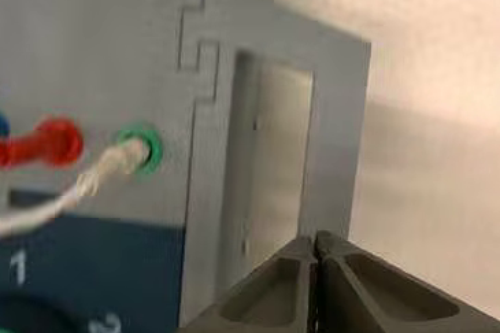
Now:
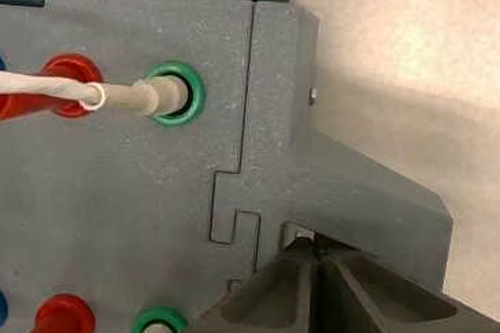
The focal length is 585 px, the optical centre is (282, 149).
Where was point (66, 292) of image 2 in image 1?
[58, 115]
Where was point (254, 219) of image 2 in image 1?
[214, 49]
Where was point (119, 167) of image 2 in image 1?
[105, 7]
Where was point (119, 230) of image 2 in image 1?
[104, 60]
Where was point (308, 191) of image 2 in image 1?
[257, 21]
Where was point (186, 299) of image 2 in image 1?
[159, 118]
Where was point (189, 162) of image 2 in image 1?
[162, 0]
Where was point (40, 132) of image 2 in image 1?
out of view
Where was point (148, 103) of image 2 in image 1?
out of view
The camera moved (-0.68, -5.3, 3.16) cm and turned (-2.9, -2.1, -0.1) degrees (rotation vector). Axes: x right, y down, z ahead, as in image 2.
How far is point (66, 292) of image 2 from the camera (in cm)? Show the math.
Match in image 1: (58, 115)
Lens distortion: small
With the camera's turn undone = (58, 115) rotated by (2.9, 2.1, 0.1) degrees = (81, 85)
Parallax in y = 85 - 292 = -207 px
Pixels from centre = 85 - 149 = -64 px
Depth = (focal length * move down - pixels from centre * move ahead) / parallax = (585 * (-5.3) - (-64) * 3.16) / (-207) = (-3100.5 - (-202.24)) / (-207) = -2898.26 / (-207) = 14.0 cm
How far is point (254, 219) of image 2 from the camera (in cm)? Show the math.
Match in image 1: (214, 49)
Lens distortion: small
With the camera's turn undone = (214, 49) rotated by (2.9, 2.1, 0.1) degrees = (235, 19)
Parallax in y = 19 - 219 = -200 px
Pixels from centre = 19 - 149 = -130 px
Depth = (focal length * move down - pixels from centre * move ahead) / parallax = (585 * (-5.3) - (-130) * 3.16) / (-200) = (-3100.5 - (-410.8)) / (-200) = -2689.7 / (-200) = 13.4 cm
